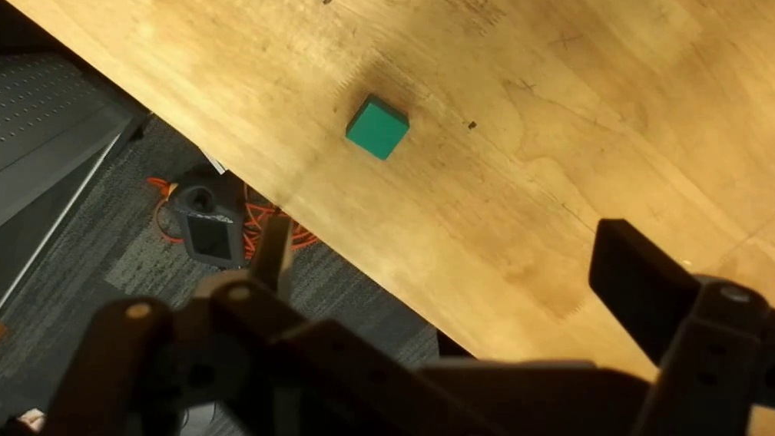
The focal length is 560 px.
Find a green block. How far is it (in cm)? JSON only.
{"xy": [376, 130], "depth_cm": 39.5}
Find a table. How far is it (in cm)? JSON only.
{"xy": [582, 137], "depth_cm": 41.5}
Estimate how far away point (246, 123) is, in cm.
42.6
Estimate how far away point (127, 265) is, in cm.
150.8
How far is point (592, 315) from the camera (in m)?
0.470
